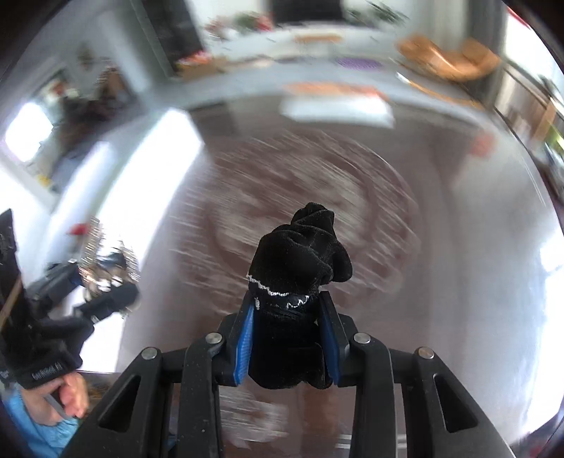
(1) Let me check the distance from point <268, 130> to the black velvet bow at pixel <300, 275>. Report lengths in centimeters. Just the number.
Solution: 40
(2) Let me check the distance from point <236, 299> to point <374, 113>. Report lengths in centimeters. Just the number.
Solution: 43
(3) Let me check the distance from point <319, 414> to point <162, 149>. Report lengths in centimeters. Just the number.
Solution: 65
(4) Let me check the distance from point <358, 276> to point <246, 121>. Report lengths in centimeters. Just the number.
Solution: 42
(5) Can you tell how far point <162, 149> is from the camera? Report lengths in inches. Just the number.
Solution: 19
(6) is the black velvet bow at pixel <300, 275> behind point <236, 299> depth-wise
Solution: no
